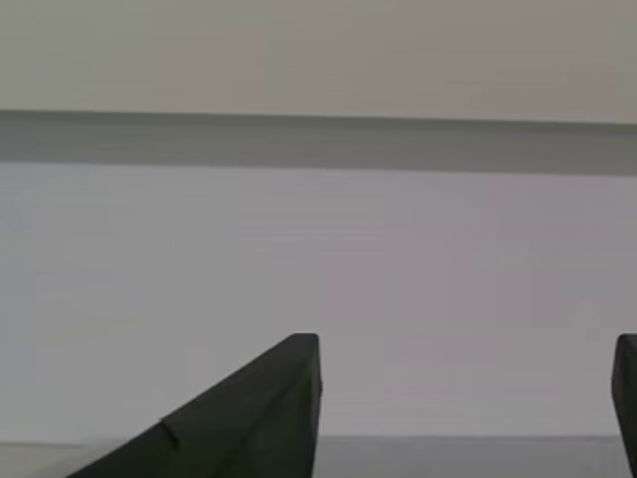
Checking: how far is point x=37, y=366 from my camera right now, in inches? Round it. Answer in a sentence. Point x=37, y=366 has a depth from the camera of 24 inches.
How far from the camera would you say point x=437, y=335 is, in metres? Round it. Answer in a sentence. Relative to the camera, point x=437, y=335 sits at a depth of 0.57 metres.
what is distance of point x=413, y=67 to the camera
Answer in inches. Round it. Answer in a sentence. The z-distance from the camera to point x=413, y=67 is 17 inches.
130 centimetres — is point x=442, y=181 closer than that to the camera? yes
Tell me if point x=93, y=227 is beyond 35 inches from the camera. no
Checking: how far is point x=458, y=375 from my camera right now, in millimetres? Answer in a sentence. The camera sees point x=458, y=375 at a depth of 585 millimetres.
